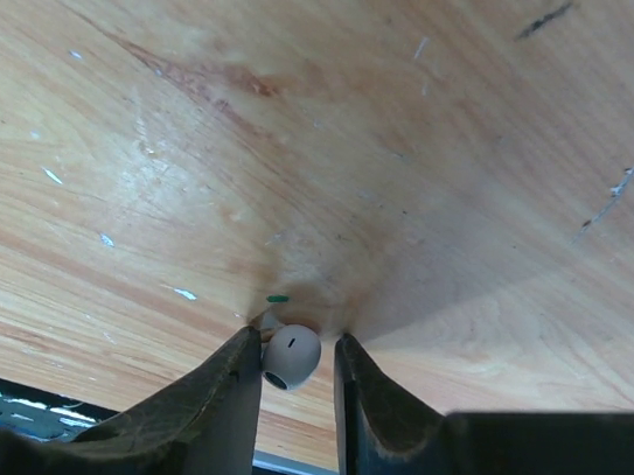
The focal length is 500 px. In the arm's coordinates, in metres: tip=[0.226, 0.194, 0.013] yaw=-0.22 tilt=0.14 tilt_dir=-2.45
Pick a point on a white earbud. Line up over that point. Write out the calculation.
White earbud: at (291, 355)
Going straight down, the gripper lands at: (296, 337)
Offset right in the image ≈ -0.001 m
Offset up in the image ≈ 0.003 m
Image right, in the arm's axes = (cos(yaw), sin(yaw)) = (cos(-0.22), sin(-0.22)) = (0.976, -0.218)
Image up, in the arm's axes = (-sin(yaw), cos(yaw)) = (0.218, 0.976)
Move = offset right × image right + offset up × image up = -0.001 × (0.976, -0.218) + 0.003 × (0.218, 0.976) = (0.000, 0.003) m
Goal = tip + move = (0.226, 0.194) + (0.000, 0.003) = (0.226, 0.197) m
Length of the move = √(0.000² + 0.003²) = 0.003 m
Already lined up (within 0.02 m)? 0.003 < 0.02, so yes
